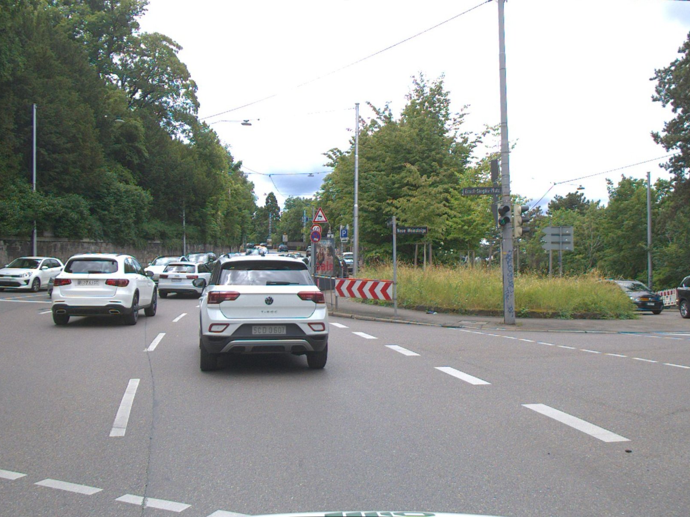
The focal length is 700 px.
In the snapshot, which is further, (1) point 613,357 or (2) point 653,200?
(2) point 653,200

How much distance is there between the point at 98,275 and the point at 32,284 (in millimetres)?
16434

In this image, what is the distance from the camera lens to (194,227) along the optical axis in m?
64.6

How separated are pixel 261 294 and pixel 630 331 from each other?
12466 mm

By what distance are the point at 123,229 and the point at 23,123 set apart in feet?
37.4

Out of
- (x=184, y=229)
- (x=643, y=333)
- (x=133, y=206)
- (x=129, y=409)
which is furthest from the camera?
(x=184, y=229)

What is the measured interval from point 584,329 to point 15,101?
103ft

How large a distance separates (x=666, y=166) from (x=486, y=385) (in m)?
37.0

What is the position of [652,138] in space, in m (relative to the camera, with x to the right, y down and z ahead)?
(16.47, -6.12, 37.27)

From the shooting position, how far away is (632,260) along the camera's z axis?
6387 cm

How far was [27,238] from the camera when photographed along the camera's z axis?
35.7 m

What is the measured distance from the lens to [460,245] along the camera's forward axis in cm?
4024

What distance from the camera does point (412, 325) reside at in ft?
59.4

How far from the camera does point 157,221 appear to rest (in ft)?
177

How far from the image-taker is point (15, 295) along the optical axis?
1016 inches

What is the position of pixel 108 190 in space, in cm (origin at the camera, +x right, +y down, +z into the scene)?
(-1536, -425, 4521)

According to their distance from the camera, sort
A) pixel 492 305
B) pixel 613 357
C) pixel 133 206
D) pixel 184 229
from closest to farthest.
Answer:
pixel 613 357 < pixel 492 305 < pixel 133 206 < pixel 184 229

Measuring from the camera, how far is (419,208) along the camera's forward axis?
30424 mm

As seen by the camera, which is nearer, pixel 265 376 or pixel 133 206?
pixel 265 376

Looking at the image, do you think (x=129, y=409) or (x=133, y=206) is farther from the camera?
(x=133, y=206)

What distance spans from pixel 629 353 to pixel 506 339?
266 centimetres

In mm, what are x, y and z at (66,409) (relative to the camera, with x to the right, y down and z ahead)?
(-2812, 1456, 7040)

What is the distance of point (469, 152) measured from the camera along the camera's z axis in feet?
129
